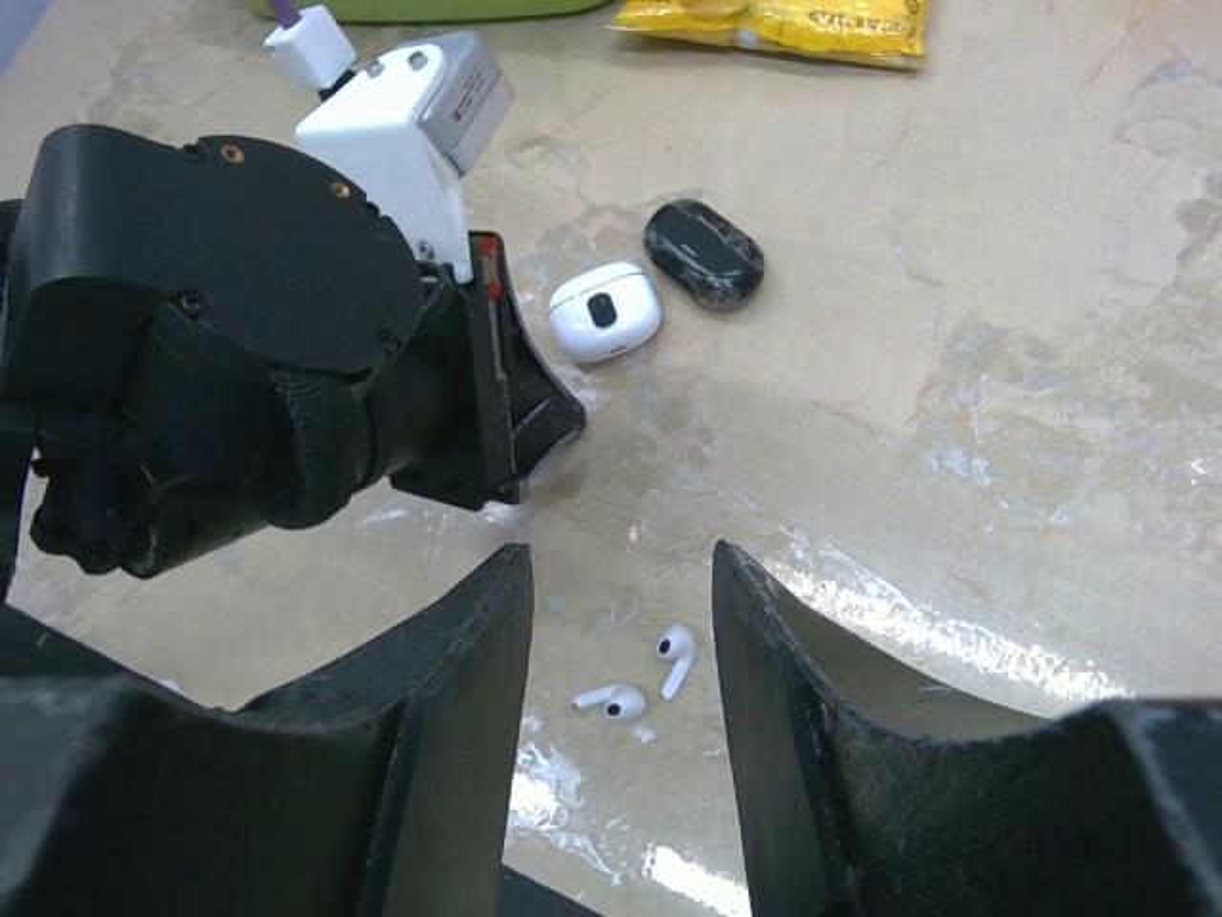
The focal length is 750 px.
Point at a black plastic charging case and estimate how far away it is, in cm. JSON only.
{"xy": [694, 243], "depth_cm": 36.0}
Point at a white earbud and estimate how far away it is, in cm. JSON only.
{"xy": [676, 648], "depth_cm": 31.6}
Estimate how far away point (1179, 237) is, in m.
0.335
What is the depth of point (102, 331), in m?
0.140
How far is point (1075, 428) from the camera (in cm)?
31.9
